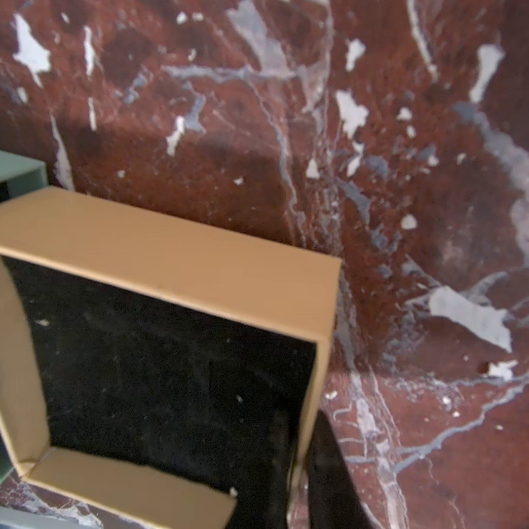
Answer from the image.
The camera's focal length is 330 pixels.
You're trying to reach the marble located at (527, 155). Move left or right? Pretty sure it's right.
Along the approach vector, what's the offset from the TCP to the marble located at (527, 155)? 1.2 cm along the approach axis.
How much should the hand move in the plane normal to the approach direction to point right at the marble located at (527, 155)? You'd move 5.1 cm to the right and 6.9 cm up.
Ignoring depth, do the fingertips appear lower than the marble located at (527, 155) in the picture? Yes.
